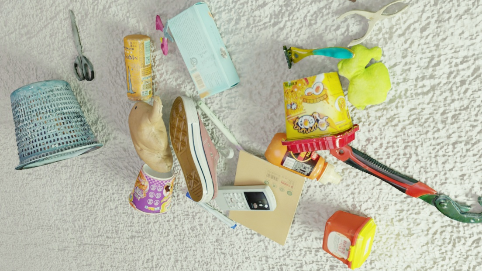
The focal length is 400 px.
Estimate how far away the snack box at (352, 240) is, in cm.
77.3
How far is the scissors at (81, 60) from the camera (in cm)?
100.3
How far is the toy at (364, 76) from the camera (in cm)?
66.0
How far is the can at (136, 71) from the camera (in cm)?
89.9
